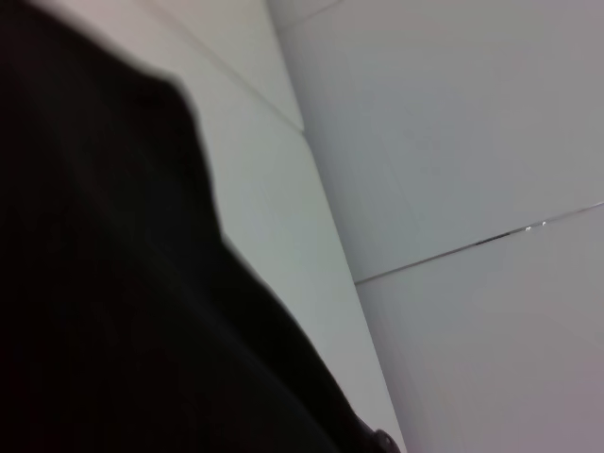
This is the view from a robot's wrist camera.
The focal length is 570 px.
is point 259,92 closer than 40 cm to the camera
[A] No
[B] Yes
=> A
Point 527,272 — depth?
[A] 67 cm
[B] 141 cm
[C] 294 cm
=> A
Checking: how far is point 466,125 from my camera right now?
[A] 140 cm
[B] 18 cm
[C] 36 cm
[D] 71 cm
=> D
